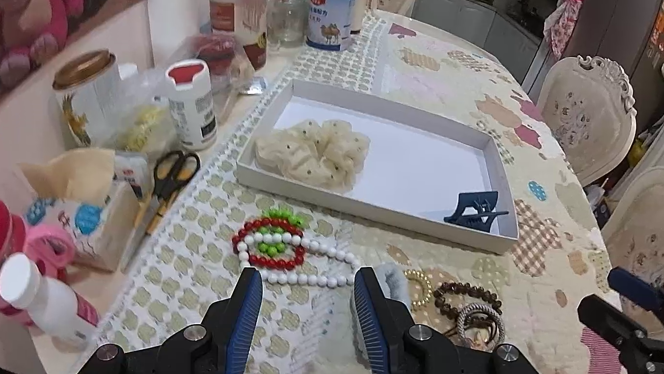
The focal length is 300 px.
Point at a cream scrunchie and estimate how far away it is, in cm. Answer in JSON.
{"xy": [314, 154], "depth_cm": 34.0}
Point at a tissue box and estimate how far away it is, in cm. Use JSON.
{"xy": [79, 208], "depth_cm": 23.6}
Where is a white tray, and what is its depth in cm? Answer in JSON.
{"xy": [502, 174], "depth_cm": 36.4}
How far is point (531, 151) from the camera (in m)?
0.467
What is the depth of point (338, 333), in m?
0.244
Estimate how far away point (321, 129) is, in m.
0.368
